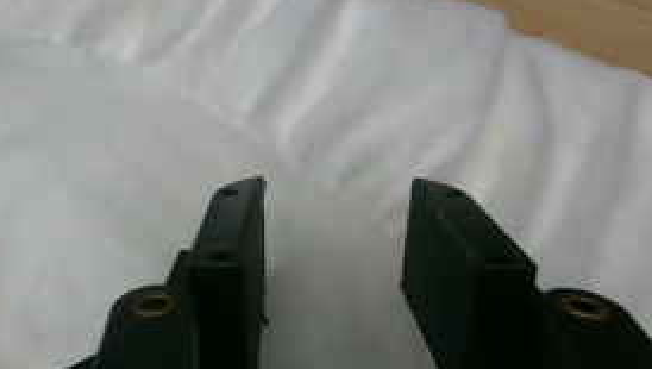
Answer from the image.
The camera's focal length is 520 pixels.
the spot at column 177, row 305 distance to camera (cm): 7
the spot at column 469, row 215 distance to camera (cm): 9
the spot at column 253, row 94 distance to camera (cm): 21
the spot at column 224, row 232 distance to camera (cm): 8
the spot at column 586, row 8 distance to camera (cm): 27
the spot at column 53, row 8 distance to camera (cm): 24
